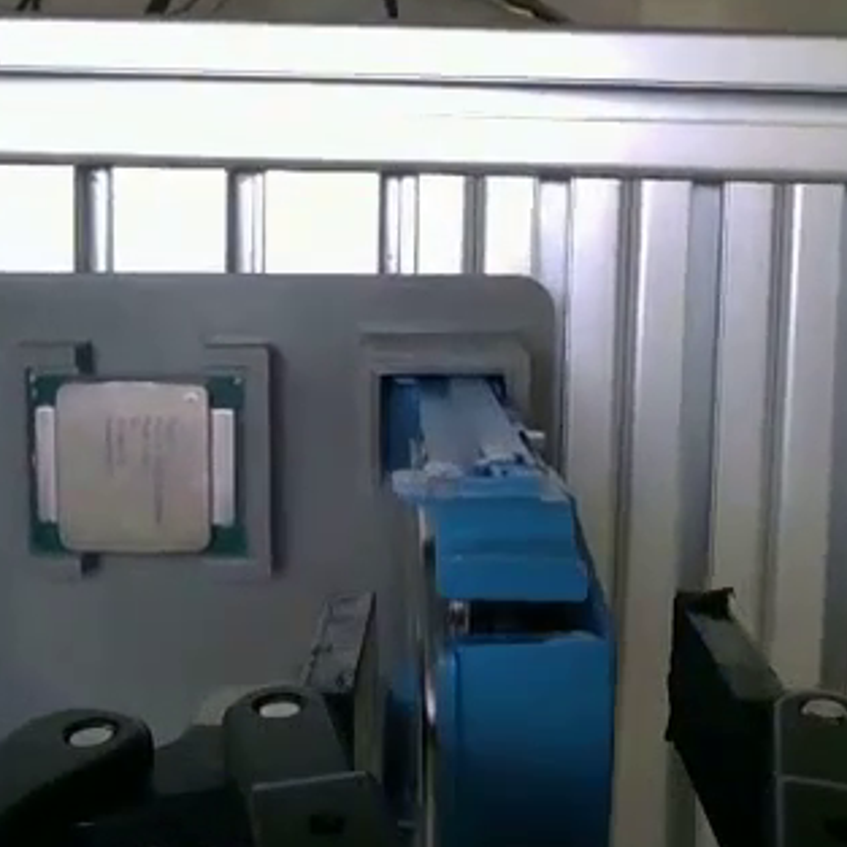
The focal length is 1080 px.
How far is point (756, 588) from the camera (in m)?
0.284
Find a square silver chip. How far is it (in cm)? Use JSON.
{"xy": [131, 437], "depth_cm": 25.9}
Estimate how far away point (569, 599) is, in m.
0.127
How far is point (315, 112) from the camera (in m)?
0.276
